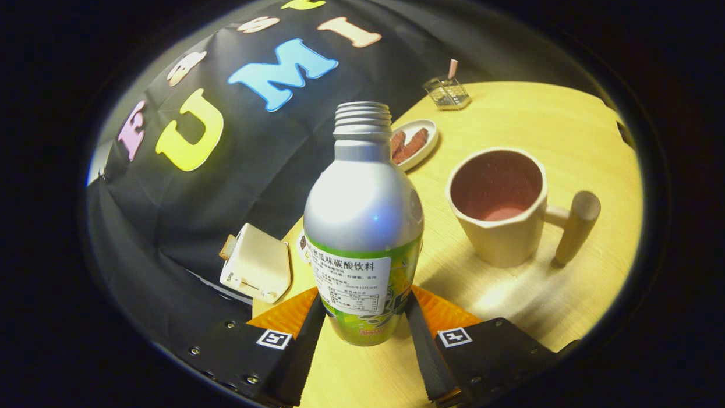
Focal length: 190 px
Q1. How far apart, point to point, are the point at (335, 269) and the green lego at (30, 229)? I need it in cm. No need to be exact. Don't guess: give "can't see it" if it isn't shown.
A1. can't see it

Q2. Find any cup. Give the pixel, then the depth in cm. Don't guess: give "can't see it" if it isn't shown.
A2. (500, 203), 16 cm

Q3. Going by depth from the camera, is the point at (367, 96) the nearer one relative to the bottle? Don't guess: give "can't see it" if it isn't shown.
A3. no

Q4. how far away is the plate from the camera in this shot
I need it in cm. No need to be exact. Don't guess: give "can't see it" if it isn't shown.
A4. Close to 33 cm.

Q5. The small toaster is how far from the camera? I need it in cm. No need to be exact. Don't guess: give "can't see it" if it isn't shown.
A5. Estimated at 32 cm.

